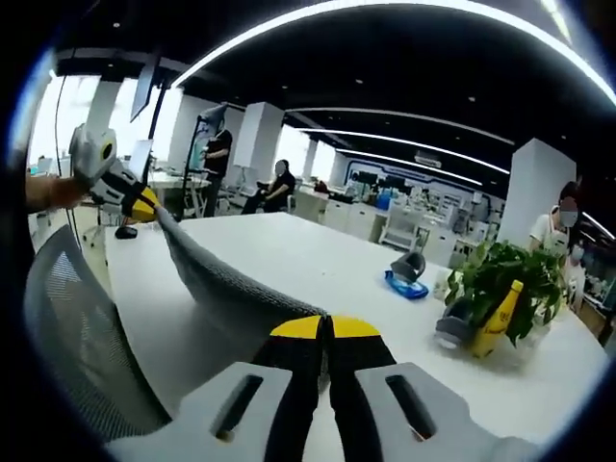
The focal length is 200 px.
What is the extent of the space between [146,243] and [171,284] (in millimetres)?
279

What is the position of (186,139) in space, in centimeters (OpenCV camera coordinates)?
(-301.4, -193.2, 360.0)

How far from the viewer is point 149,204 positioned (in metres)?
0.22

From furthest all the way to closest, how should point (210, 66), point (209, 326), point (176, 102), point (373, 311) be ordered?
1. point (176, 102)
2. point (210, 66)
3. point (373, 311)
4. point (209, 326)

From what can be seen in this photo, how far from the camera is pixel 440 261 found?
2.35m

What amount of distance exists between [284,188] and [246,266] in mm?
2553

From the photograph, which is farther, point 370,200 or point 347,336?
point 370,200

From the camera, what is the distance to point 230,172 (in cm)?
358.6

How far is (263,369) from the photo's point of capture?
0.178 feet

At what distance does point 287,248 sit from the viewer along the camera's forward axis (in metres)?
0.81

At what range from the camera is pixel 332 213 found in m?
3.07

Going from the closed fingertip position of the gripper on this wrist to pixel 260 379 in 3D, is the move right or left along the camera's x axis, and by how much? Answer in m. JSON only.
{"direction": "left", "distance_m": 0.031}

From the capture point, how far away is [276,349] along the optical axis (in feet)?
0.23

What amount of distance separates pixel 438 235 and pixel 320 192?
241.2cm

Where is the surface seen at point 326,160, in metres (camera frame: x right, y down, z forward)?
(0.210, -1.806, 5.548)

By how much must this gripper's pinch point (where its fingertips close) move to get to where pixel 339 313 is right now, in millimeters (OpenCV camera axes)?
(37, 162, 336)

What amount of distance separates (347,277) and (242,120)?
16.271 feet

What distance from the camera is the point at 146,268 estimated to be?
0.40m

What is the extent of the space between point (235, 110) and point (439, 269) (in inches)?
200.62

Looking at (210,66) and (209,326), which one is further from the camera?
(210,66)

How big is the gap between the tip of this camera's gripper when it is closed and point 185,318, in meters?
0.35

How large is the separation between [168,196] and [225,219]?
207.2 cm

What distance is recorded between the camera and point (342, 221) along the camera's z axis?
9.825ft

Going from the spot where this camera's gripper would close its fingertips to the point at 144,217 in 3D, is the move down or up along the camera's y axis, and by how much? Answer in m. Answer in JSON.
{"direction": "up", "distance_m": 0.066}

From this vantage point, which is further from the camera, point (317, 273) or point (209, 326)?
point (317, 273)

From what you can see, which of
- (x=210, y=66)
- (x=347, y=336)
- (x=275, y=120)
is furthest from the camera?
(x=275, y=120)

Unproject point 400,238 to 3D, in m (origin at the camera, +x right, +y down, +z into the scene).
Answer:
(1.128, 0.192, 2.664)
